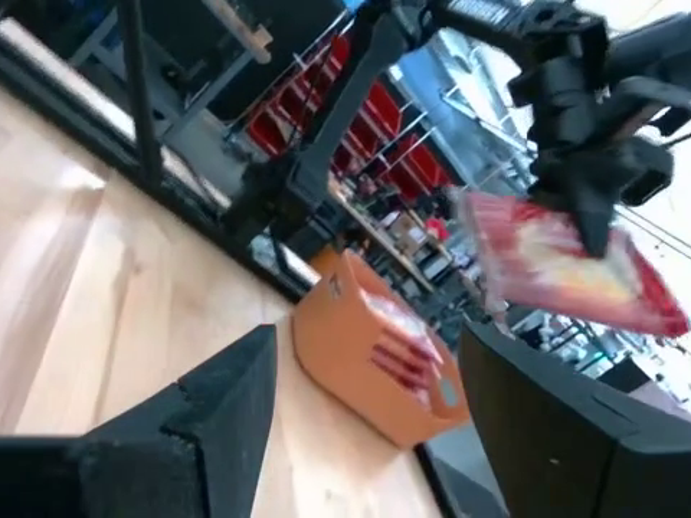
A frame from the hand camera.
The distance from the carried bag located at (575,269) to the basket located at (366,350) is 26.8cm.
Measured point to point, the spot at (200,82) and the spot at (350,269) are 271.2cm apart.
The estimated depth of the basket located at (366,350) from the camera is 53.5cm.
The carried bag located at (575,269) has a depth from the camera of 32.2cm.
